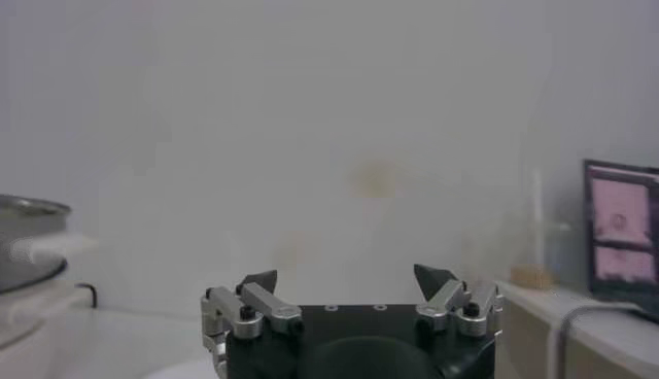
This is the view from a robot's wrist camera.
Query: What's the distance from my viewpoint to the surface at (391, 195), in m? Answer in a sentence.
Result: The estimated depth of the surface at (391, 195) from the camera is 0.690 m.
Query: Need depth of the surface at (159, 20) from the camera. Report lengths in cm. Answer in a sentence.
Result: The depth of the surface at (159, 20) is 67.9 cm.
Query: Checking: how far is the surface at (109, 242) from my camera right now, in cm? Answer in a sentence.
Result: Along the camera's viewing axis, the surface at (109, 242) is 67.0 cm out.
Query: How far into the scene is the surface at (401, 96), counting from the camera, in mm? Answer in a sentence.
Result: Measured from the camera, the surface at (401, 96) is 690 mm away.
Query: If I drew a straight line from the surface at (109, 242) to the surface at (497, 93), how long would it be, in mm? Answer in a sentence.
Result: As the crow flies, the surface at (109, 242) to the surface at (497, 93) is 845 mm.
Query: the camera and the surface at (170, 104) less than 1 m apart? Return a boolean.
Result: true
